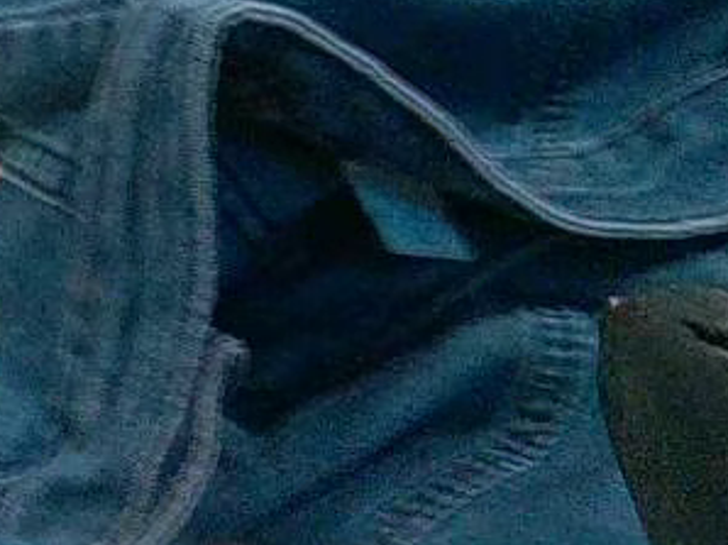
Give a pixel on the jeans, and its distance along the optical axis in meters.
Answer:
[392, 145], 0.187 meters

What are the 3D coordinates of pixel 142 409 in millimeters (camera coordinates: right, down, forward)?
(-42, 27, 186)

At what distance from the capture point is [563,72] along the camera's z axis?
0.745 feet

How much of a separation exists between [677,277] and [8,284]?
0.144 m

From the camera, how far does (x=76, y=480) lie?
186mm

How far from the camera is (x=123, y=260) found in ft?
0.609

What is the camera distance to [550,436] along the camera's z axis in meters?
0.210

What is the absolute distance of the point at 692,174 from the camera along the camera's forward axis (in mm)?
230

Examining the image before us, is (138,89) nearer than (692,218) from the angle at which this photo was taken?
Yes

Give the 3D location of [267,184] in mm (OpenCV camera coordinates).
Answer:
(-19, -17, 196)

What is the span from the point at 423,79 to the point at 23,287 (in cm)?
9.9

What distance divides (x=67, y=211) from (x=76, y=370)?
0.107 ft

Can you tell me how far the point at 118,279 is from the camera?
0.615 ft

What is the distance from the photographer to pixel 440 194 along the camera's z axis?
0.201m

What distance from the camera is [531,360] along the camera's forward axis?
214 millimetres

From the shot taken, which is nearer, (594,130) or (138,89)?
(138,89)

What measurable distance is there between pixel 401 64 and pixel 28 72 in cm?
8.2
